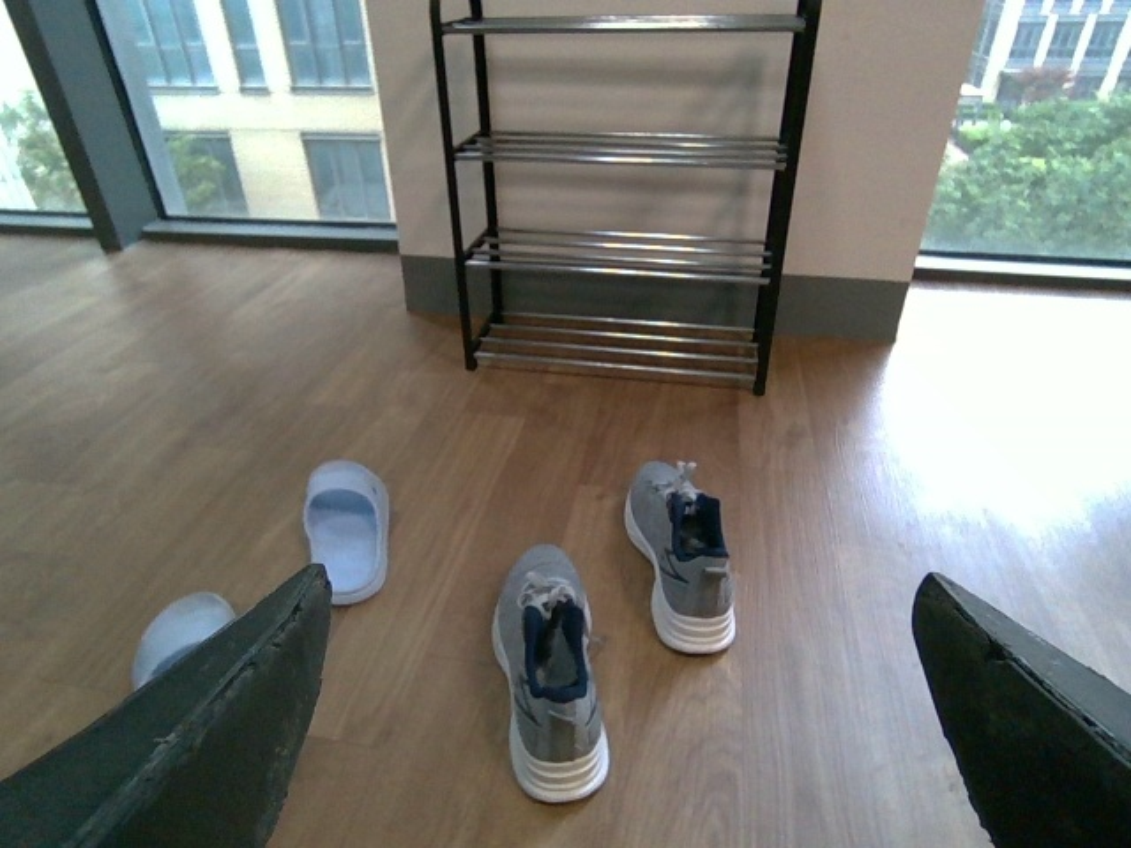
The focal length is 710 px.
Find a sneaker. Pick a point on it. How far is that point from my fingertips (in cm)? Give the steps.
Where the fingertips would meet: pixel (621, 590), depth ≈ 10.0 cm
Sneaker: pixel (539, 631), depth ≈ 61.7 cm
Ahead = object depth − fingertip depth = 61.7 − 10.0 = 51.7 cm
Right of the fingertips ≈ -3.1 cm
Down from the fingertips ≈ 15.2 cm
Distance = √(ahead² + right² + down²) = √(51.7² + (-3.1)² + 15.2²) = 54.0 cm
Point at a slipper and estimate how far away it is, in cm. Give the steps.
Pixel: (347, 499)
Edge pixels: (306, 532), (386, 532)
Size in the image = 386 − 306 = 80 px
Physical size ≈ 9.8 cm
Distance from the camera = focal length × physical size / size in the image = 710 × 9.8 / 80 = 87.0 cm
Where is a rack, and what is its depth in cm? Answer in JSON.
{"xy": [607, 345], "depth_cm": 134.1}
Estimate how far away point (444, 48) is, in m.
1.09
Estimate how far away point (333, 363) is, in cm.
128.1
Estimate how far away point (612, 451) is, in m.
1.03
